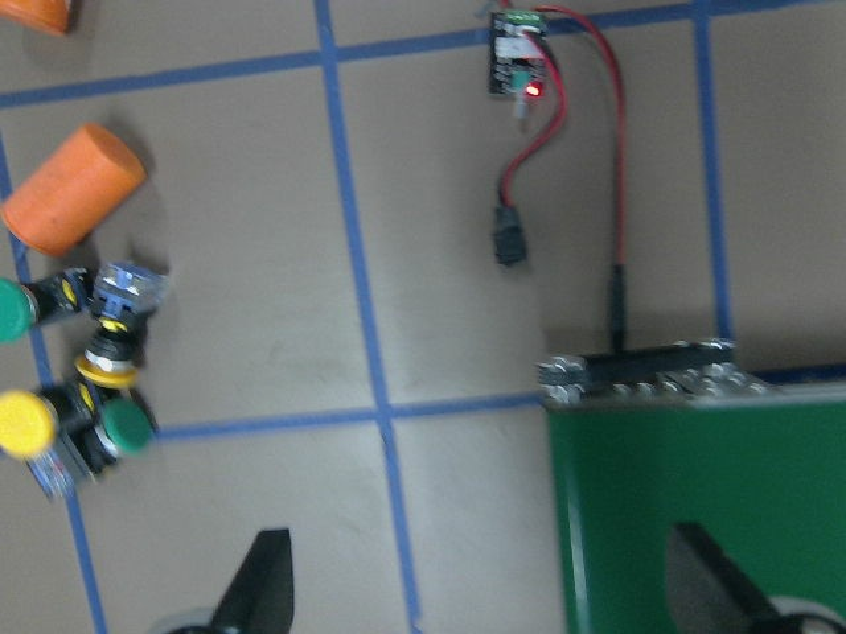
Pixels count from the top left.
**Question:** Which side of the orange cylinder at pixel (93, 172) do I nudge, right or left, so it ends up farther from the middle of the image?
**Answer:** Right.

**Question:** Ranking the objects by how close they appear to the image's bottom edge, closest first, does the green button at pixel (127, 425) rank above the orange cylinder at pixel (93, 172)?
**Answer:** Yes.

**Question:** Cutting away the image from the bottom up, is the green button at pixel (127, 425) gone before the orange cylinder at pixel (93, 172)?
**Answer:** Yes.

